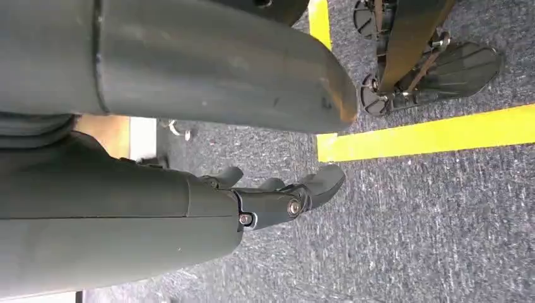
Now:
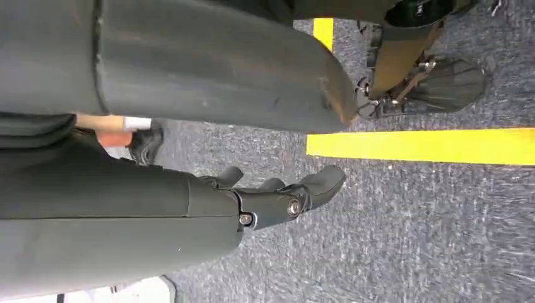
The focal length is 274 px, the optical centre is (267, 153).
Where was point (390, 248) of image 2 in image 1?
[423, 249]
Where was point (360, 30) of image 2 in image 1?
[358, 29]
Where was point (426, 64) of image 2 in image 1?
[441, 42]
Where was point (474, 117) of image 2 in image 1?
[492, 97]
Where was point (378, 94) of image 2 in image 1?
[387, 88]
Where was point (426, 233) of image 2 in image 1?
[461, 227]
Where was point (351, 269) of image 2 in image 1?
[383, 277]
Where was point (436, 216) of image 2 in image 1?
[469, 207]
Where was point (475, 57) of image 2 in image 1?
[482, 37]
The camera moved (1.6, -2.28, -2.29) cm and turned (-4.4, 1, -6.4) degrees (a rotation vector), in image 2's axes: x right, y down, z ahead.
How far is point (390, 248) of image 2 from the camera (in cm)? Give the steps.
Match in image 1: (423, 249)
Lens distortion: small
Corrected for the turn = (423, 249) rotated by (4.4, -1, 6.4) degrees = (403, 241)
Shift in x = 403 - 390 = 13 px
Pixels from centre = 403 - 267 = 136 px
Depth = (focal length × move right - pixels from centre × move ahead) / shift = (274 × 1.6 - 136 × (-2.29)) / 13 = (438.4 - (-311.44)) / 13 = 749.84 / 13 = 57.7 cm
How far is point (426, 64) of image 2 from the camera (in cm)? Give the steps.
Match in image 1: (441, 42)
Lens distortion: small
Corrected for the turn = (441, 42) rotated by (4.4, -1, 6.4) degrees = (452, 39)
Shift in x = 452 - 426 = 26 px
Pixels from centre = 452 - 267 = 185 px
Depth = (focal length × move right - pixels from centre × move ahead) / shift = (274 × 1.6 - 185 × (-2.29)) / 26 = (438.4 - (-423.65)) / 26 = 862.05 / 26 = 33.2 cm
